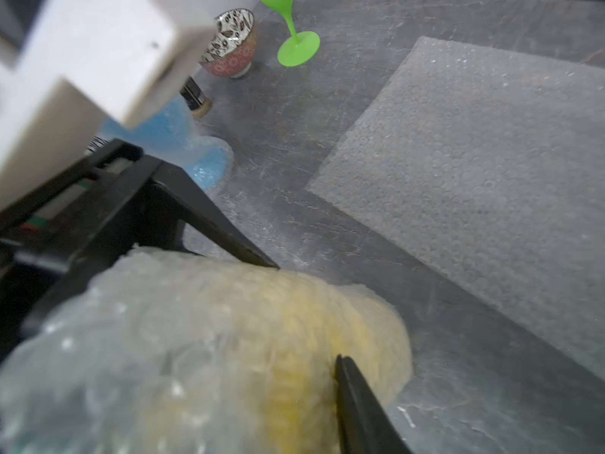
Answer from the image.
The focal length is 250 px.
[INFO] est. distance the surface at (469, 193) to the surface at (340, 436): 0.258 meters.
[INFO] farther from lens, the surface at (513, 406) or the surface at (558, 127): The surface at (558, 127).
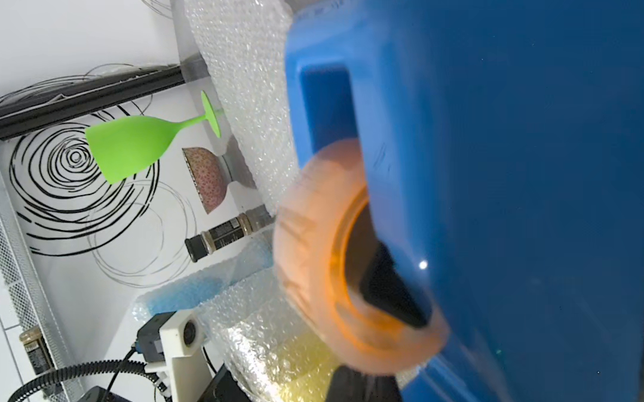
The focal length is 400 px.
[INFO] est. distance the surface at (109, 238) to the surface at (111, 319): 0.143 meters.
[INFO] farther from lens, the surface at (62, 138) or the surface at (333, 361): The surface at (62, 138).
